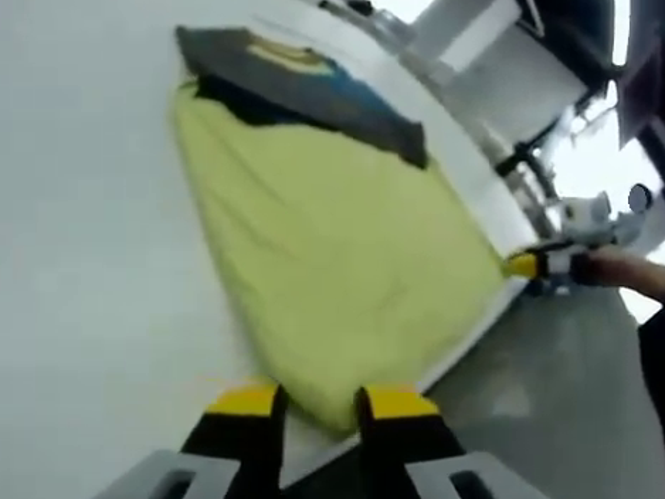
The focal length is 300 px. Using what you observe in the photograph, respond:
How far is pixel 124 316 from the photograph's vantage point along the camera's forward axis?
9.7 centimetres

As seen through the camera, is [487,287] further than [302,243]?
Yes

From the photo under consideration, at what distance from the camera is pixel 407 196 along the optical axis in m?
0.30

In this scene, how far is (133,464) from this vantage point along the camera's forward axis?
6.8 centimetres

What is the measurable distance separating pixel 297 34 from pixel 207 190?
48.7 cm

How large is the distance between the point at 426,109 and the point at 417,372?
2.226 ft

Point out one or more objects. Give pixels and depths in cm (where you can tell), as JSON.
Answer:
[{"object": "white table", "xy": [24, 240]}, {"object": "garment", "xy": [336, 231], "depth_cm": 19.8}]

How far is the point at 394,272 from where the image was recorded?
0.702 feet

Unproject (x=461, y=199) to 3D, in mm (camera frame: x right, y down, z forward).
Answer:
(191, -75, 413)

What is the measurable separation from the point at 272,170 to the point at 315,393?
0.459 feet

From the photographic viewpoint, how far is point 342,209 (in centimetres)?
21.7

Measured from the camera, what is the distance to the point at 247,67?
254 millimetres

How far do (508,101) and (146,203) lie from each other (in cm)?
527.0

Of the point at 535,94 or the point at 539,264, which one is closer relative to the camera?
the point at 539,264

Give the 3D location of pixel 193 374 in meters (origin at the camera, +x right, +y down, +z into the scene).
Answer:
(-0.055, 0.049, 0.103)

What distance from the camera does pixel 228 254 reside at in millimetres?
141

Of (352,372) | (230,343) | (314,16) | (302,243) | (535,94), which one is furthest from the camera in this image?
(535,94)

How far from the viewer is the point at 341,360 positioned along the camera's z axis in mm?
144
